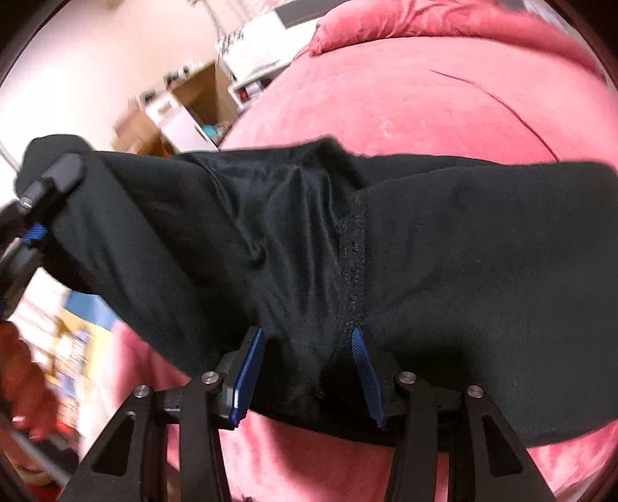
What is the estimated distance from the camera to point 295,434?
0.124m

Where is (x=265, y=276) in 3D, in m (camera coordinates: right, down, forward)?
(-0.028, 0.004, 0.163)

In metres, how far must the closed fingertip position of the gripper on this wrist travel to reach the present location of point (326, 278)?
0.038

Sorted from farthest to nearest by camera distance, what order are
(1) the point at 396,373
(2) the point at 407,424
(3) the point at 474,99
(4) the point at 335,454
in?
1. (3) the point at 474,99
2. (4) the point at 335,454
3. (1) the point at 396,373
4. (2) the point at 407,424

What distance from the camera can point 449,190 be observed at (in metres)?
0.128

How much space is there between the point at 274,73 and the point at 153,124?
931 millimetres

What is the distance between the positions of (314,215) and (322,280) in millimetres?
51

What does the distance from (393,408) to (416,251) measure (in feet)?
0.304

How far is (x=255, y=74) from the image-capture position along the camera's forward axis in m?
1.224

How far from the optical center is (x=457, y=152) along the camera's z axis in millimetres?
168

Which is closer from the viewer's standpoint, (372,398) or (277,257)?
(372,398)

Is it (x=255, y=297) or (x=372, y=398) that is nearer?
(x=372, y=398)

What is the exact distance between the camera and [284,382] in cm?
12.9

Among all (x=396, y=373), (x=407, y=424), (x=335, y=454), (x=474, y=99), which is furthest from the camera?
(x=474, y=99)

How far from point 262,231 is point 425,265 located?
0.118 metres

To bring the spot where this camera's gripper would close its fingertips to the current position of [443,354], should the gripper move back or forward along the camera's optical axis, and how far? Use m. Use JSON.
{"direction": "back", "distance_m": 0.026}

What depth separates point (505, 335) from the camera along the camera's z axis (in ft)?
0.294

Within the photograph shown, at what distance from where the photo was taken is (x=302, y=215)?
172 millimetres

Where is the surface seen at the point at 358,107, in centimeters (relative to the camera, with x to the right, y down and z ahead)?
(7.5, -23.6, 27.9)

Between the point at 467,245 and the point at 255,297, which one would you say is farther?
the point at 255,297

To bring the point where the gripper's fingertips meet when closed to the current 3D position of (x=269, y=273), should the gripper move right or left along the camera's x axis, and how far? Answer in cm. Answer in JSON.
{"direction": "left", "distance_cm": 2.7}

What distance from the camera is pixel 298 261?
0.158 meters

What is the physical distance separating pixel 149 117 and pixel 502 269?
1.610m

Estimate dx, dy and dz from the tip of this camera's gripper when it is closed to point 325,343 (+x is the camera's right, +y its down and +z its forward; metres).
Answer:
(0.010, 0.004, 0.002)

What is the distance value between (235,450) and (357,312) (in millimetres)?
137

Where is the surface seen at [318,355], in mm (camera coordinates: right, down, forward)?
(7, 48, 130)

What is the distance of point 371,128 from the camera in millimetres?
238
